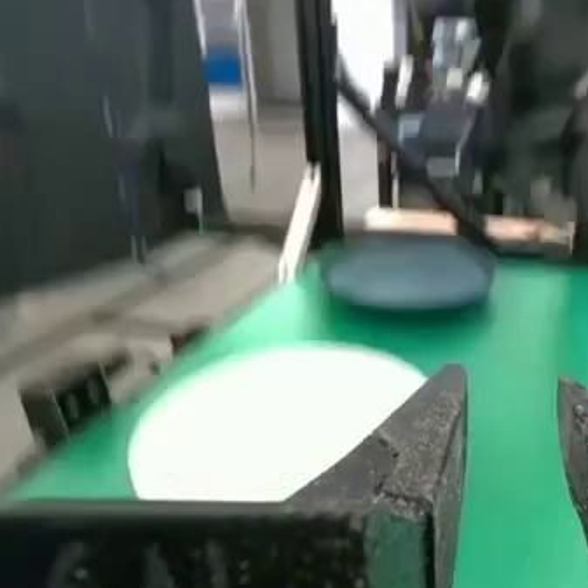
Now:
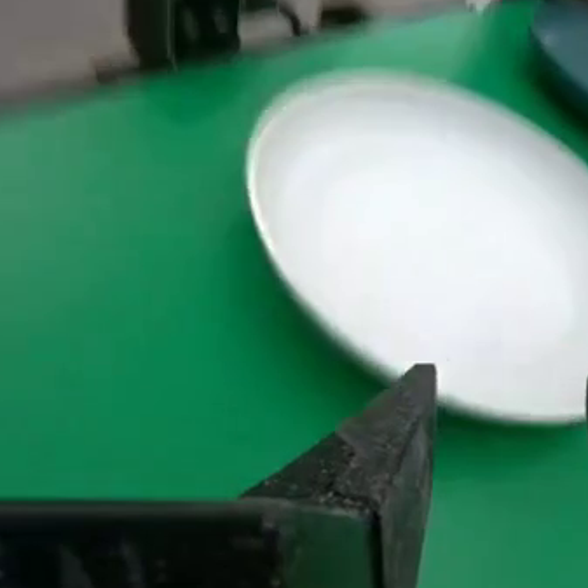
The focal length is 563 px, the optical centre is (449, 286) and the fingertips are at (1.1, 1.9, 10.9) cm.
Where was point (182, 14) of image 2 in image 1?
[67, 399]
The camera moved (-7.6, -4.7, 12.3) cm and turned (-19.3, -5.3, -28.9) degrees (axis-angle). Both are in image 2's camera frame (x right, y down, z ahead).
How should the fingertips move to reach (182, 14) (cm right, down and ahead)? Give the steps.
Match in image 1: (67, 399)
Lens distortion: small, but the parallax is too slight for a reliable depth
Estimated depth ~ 23.8 cm
Right of the camera ~ -11.4 cm
Down from the camera ~ -11.6 cm
From the fingertips = (right, down, depth) - fingertips = (-11.4, -11.6, 23.8) - (1.1, 1.9, 10.9) = (-12.5, -13.5, 12.9) cm
Between the fingers? no
